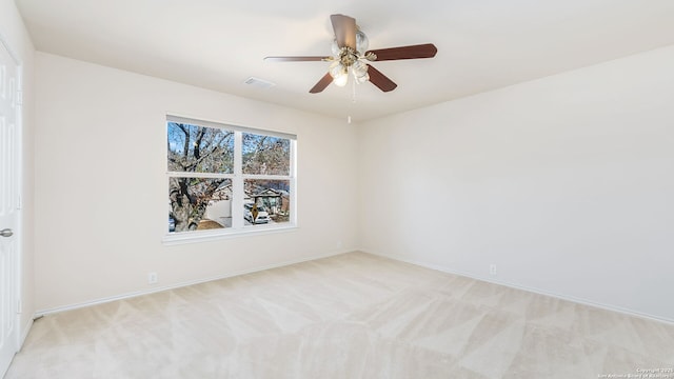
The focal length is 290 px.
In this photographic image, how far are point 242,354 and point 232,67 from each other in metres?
2.79

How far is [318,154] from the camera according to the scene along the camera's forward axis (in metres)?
5.14

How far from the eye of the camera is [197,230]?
399 cm

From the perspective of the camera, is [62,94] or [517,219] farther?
[517,219]

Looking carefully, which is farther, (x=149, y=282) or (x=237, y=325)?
(x=149, y=282)

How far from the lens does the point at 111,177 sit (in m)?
3.22

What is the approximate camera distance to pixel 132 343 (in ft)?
7.68

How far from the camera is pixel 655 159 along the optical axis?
2.82 metres

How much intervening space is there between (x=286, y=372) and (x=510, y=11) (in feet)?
10.0

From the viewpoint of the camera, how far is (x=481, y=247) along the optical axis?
13.2 feet

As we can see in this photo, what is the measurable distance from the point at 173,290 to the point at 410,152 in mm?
3956

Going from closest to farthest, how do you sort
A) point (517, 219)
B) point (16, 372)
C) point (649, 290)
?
point (16, 372) → point (649, 290) → point (517, 219)

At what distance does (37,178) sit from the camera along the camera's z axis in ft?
9.25

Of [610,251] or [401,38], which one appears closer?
[401,38]

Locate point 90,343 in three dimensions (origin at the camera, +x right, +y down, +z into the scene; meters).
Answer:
(-1.99, 1.24, 2.34)

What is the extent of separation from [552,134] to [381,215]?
9.27 ft

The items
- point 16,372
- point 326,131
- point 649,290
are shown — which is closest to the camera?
point 16,372

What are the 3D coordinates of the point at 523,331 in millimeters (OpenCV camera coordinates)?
(1656, 1255, 2576)

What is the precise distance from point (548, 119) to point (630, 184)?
3.39 feet

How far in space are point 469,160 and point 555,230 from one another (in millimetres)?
1344

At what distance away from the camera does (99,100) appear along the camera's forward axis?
10.3 feet

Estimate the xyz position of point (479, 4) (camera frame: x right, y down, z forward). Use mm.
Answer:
(1021, -1322, 2080)

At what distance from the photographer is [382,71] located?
318 cm
